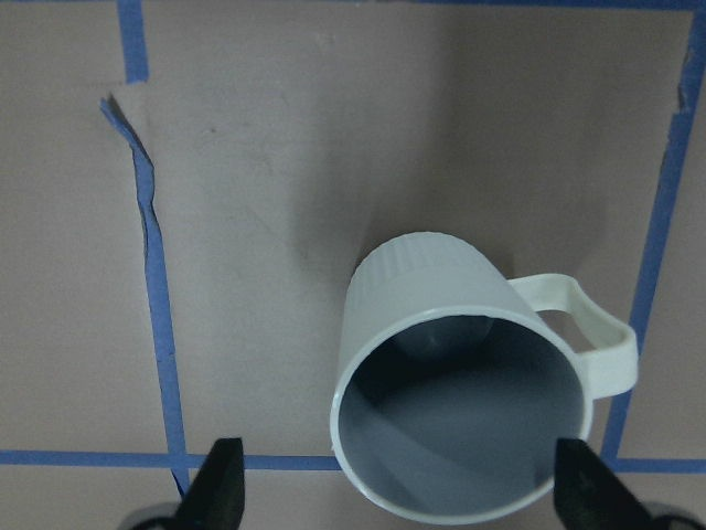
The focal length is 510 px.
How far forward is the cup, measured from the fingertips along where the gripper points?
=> Around 7.7 cm forward.
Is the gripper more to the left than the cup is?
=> yes
